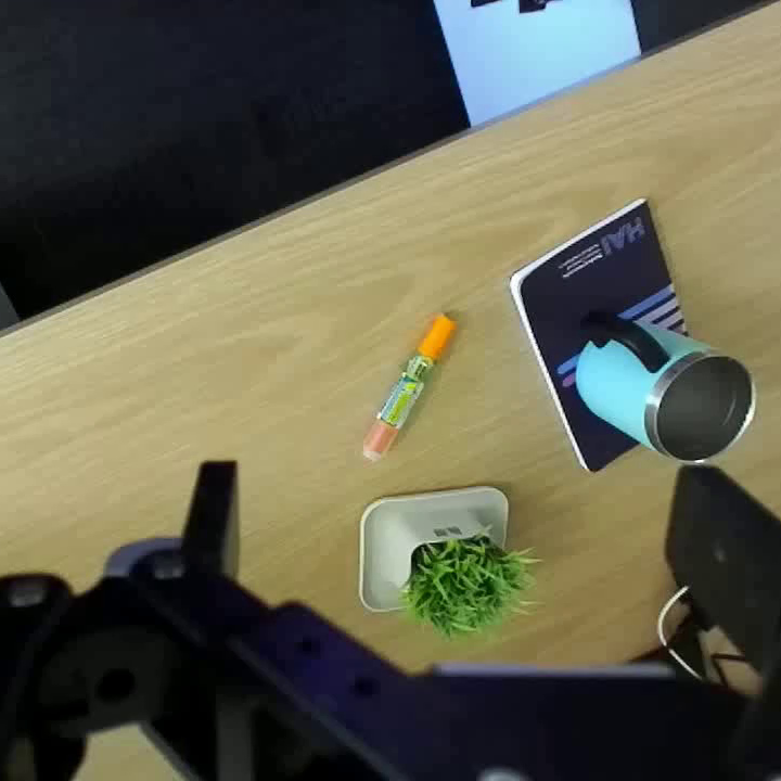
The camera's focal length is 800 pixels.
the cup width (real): 9.0 centimetres
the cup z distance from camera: 60.9 centimetres
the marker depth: 65.9 centimetres
